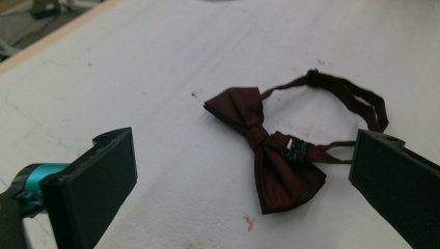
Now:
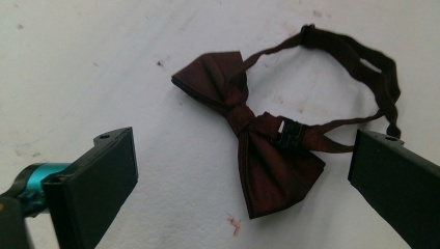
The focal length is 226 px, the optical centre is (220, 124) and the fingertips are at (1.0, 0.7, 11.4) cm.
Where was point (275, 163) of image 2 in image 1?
[284, 170]
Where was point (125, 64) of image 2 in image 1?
[166, 94]
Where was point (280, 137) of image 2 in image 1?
[289, 151]
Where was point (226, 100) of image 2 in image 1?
[246, 121]
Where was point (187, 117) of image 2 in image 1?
[214, 136]
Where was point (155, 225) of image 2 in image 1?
[183, 218]
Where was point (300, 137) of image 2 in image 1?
[305, 151]
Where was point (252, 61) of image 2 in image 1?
[267, 94]
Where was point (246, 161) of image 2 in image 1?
[260, 168]
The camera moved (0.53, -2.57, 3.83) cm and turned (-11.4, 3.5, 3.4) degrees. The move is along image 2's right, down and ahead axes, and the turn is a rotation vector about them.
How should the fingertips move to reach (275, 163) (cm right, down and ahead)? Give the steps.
Same point in image 1: (284, 170)
Lens distortion: small
With the camera's turn undone = (284, 170) rotated by (11.4, -3.5, -3.4) degrees = (269, 121)
Disparity in y = 121 − 163 = -42 px
Pixels from centre = 121 − 124 = -3 px
Depth = (focal length × move down − pixels from centre × move ahead) / disparity = (226 × (-2.57) − (-3) × 3.83) / (-42) = (-580.82 − (-11.49)) / (-42) = -569.33 / (-42) = 13.6 cm
Right of the camera = (x − centre x) × depth / focal length = (275 − 220) × 13.6 / 226 = 3.3 cm
Down from the camera = (y − centre y) × depth / focal length = (163 − 124) × 13.6 / 226 = 2.3 cm
Offset = (right, down, depth) − fingertips = (3.3, 2.3, 13.6) − (1.0, 0.7, 11.4) = (2.3, 1.6, 2.2) cm
Between the fingers? no
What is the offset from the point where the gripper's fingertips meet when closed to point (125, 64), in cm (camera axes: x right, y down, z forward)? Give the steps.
Same point in image 1: (166, 94)
Lens distortion: small
With the camera's turn undone = (166, 94) rotated by (11.4, -3.5, -3.4) degrees = (145, 49)
Disparity in x = 145 − 125 = 20 px
Pixels from centre = 145 − 220 = -75 px
Depth = (focal length × move right − pixels from centre × move ahead) / disparity = (226 × 0.53 − (-75) × 3.83) / 20 = (119.78 − (-287.25)) / 20 = 407.03 / 20 = 20.4 cm
Right of the camera = (x − centre x) × depth / focal length = (125 − 220) × 20.4 / 226 = -8.6 cm
Down from the camera = (y − centre y) × depth / focal length = (64 − 124) × 20.4 / 226 = -5.4 cm
Offset = (right, down, depth) − fingertips = (-8.6, -5.4, 20.4) − (1.0, 0.7, 11.4) = (-9.6, -6.1, 9.0) cm
Between the fingers? no
